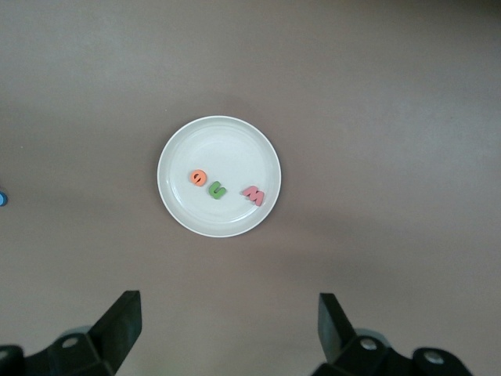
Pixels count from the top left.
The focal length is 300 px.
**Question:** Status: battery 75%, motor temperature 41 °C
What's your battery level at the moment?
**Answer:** 75%

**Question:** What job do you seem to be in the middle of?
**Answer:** It looks like small letter pieces are being put on or taken off a plate.

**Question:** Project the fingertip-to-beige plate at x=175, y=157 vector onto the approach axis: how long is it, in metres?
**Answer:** 0.339

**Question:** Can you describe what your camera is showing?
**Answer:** A round white plate holding three small colourful letter-shaped pieces sits on a plain greyish-beige surface, with two dark gripper fingers at the bottom and a bit of something blue at the left edge.

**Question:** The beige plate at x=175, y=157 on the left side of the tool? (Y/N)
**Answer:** Y

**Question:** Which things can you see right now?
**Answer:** A plate, three small letter pieces, part of a blue object, two gripper fingers.

